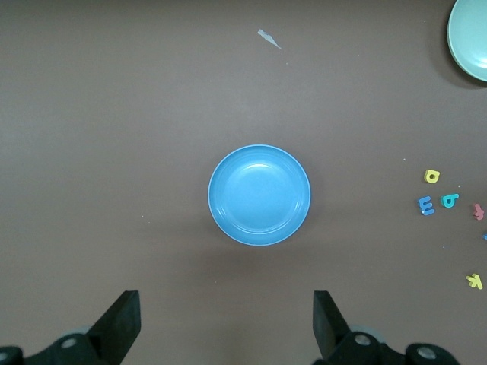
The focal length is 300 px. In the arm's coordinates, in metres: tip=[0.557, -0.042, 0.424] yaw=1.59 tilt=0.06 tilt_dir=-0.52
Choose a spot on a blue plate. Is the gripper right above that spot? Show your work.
Blue plate: pixel (259, 195)
Spot straight below the gripper: (247, 187)
Error right in the picture ≈ 0.025 m
Error up in the picture ≈ -0.014 m
Picture right, in the arm's axes = (cos(yaw), sin(yaw)) = (cos(1.59), sin(1.59)) = (-0.019, 1.000)
Picture up, in the arm's axes = (-sin(yaw), cos(yaw)) = (-1.000, -0.019)
Move = error right * picture right + error up * picture up = 0.025 * (-0.019, 1.000) + (-0.014) * (-1.000, -0.019) = (0.014, 0.025) m
Target = tip + move = (0.557, -0.042) + (0.014, 0.025) = (0.571, -0.017) m
Distance to move = sqrt(0.014^2 + 0.025^2) = 0.029 m
Lined up (within 0.02 m)? 0.029 >= 0.02, so no
